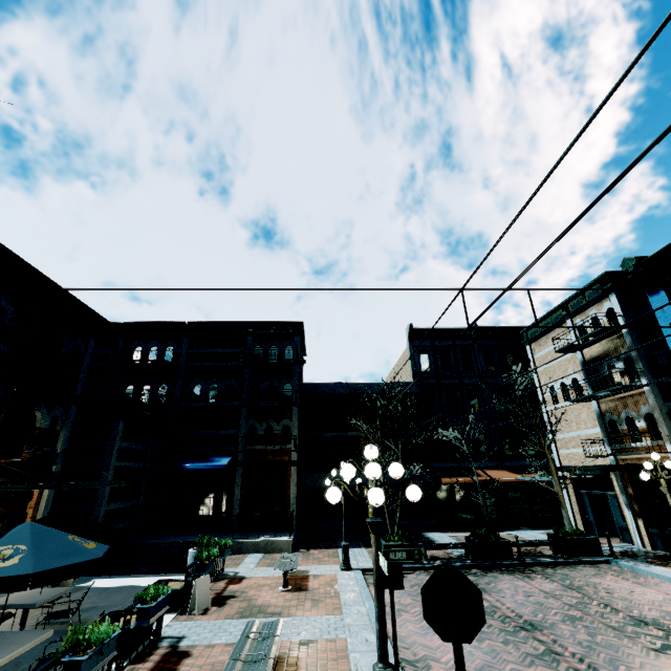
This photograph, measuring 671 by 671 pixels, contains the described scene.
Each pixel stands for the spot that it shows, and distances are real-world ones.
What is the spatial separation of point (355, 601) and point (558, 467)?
51.6ft

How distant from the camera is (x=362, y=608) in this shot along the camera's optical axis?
8758mm

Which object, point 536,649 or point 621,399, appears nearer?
point 536,649

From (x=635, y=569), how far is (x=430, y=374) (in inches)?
572

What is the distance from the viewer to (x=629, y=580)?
10922 mm

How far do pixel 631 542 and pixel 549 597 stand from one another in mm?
9152

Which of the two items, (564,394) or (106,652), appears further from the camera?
(564,394)

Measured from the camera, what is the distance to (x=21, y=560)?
5184 mm

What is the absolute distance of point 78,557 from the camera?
568 cm

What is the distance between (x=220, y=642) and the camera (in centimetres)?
716

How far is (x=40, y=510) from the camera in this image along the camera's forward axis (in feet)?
38.3

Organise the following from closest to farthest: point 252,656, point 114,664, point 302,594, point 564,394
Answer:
point 252,656 → point 114,664 → point 302,594 → point 564,394

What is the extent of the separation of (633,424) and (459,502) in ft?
35.7

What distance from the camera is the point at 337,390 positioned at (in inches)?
898

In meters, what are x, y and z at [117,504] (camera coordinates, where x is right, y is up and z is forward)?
(-9.46, -7.37, 14.59)

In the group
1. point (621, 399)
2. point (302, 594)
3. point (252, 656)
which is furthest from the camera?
point (621, 399)

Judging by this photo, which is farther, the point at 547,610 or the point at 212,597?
the point at 212,597

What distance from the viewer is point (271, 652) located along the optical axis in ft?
18.1

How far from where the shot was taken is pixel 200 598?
883 centimetres

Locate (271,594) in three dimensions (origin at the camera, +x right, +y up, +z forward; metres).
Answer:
(-1.92, -7.73, 10.00)

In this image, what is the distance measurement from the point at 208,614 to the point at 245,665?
441cm

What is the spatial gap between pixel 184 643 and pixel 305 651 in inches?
105

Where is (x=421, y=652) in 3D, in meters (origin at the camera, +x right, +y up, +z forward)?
(1.77, -6.48, 6.85)
